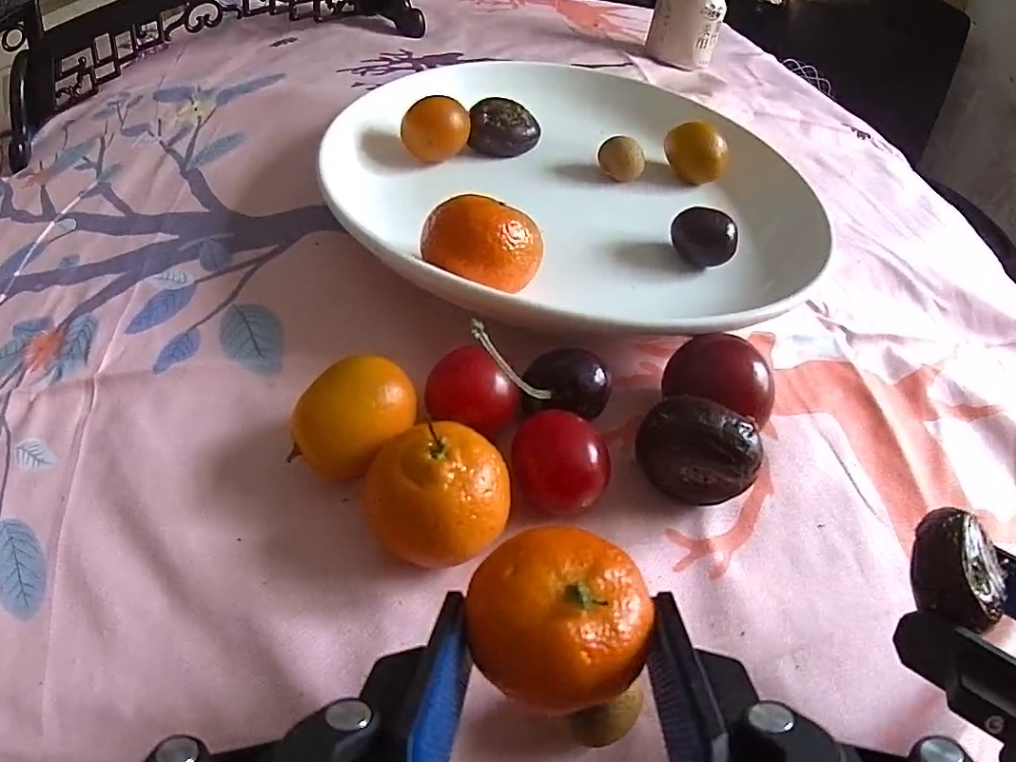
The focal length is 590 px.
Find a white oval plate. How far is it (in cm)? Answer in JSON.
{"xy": [612, 272], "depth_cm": 24.7}
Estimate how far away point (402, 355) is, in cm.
21.0
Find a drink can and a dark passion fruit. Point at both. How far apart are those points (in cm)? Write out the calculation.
Drink can: pixel (691, 9), depth: about 40.8 cm
Dark passion fruit: pixel (696, 448), depth: about 17.2 cm
Gap in the image plane: about 41.3 cm
Depth gap = 40.8 - 17.2 = 23.6 cm
Distance = sqrt(gap in the image plane^2 + depth gap^2) = sqrt(41.3^2 + 23.6^2) = 47.6 cm
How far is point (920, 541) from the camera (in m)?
0.132
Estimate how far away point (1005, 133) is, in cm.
100.8
